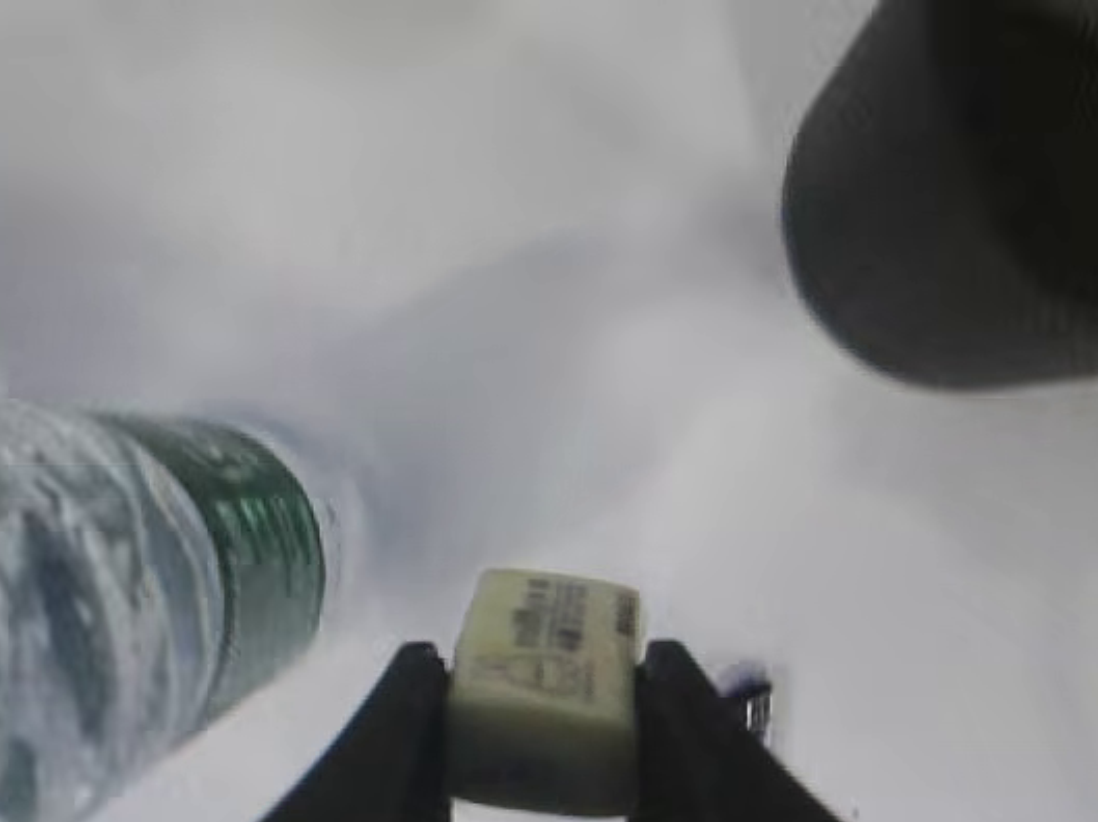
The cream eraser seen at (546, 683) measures 0.8 inches across.
